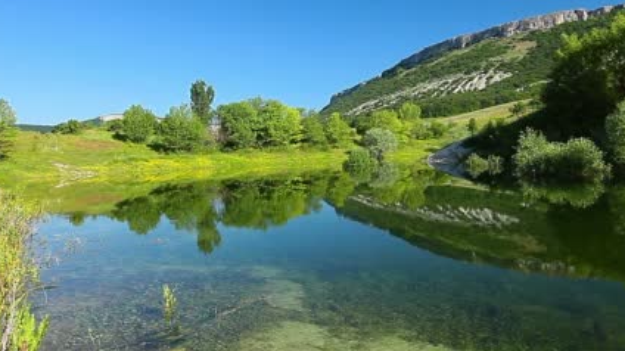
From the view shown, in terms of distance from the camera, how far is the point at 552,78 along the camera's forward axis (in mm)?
67272

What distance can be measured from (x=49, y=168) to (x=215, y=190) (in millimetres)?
34188

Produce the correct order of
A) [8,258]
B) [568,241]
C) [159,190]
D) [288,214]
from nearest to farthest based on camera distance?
[8,258], [568,241], [288,214], [159,190]

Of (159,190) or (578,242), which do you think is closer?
(578,242)

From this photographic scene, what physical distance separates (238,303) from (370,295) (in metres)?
4.41

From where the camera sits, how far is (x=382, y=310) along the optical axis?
1472cm

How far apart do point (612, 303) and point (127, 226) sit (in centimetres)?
2944

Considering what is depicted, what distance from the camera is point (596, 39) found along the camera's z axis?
58474mm

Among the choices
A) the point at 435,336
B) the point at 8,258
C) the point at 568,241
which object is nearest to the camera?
the point at 435,336

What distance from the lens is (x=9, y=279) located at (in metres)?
12.8

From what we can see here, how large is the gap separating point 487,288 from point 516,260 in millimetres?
4256

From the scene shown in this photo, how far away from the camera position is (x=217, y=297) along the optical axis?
17069 mm

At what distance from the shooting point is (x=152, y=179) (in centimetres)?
7660

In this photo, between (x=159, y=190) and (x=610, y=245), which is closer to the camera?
(x=610, y=245)

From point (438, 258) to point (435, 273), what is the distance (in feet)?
8.34

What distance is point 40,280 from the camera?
19.4 meters

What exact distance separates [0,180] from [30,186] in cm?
465

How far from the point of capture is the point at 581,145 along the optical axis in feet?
157

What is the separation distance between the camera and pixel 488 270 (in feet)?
59.9

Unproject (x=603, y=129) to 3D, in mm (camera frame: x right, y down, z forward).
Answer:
(34311, -5429, 53572)

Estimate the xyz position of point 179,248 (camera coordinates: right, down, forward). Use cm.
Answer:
(-687, 379, 2612)

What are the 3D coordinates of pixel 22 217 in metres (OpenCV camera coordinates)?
(-12.48, 1.79, 22.32)

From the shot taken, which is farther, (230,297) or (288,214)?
(288,214)
